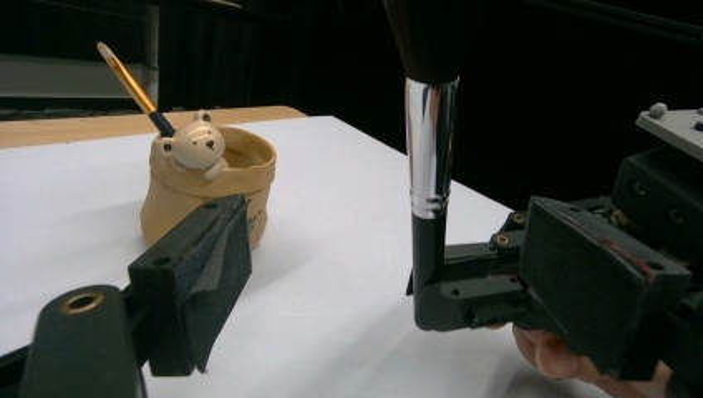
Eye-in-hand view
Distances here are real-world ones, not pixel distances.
- need distance the spot at 516,281 to the spot at 334,100
- 111.0 cm
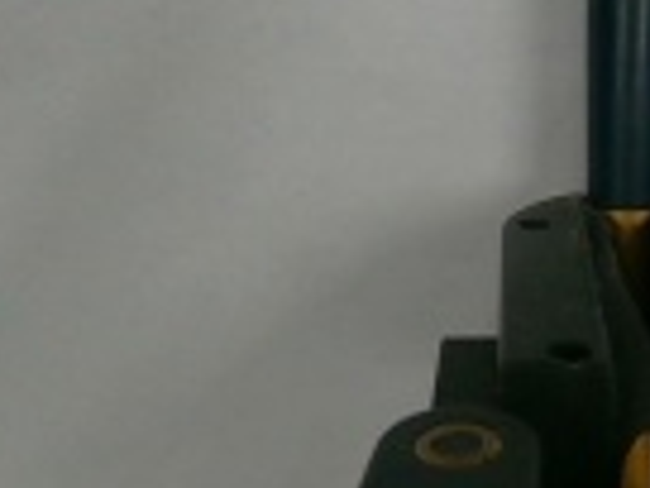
- need distance the spot at 313,78 to the spot at 274,217
- 1.5 cm
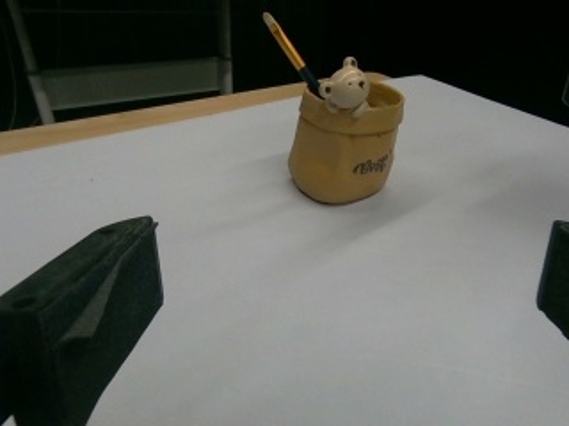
- need distance the spot at 75,84 to the spot at 377,302
- 163.6 cm
